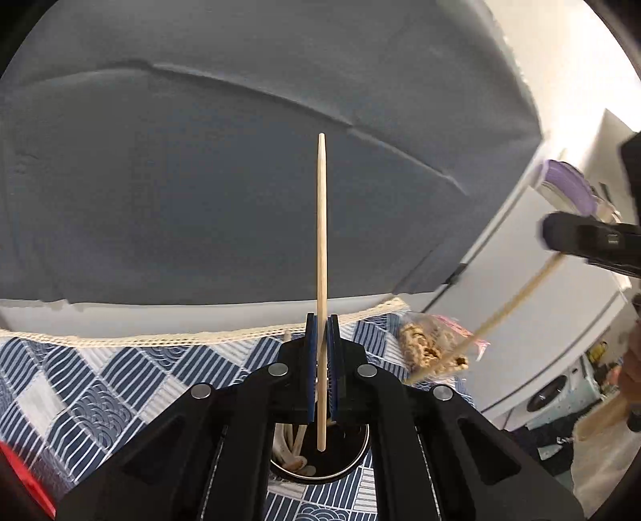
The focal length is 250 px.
depth of point 470,153 relative to the black utensil cup at 353,461, how much more
A. 0.20 metres B. 0.05 metres C. 0.08 metres D. 0.13 metres
Answer:
A
depth of point 226,209 relative to the upright chopstick at 321,241, how much more
A. 0.03 metres B. 0.06 metres C. 0.12 metres
Answer:
C
depth of point 525,205 relative to point 273,112, how much more
A. 0.60 metres B. 0.36 metres
Answer:
B
depth of point 498,221 relative to point 357,156, how much more
A. 0.64 metres B. 0.36 metres
Answer:
B
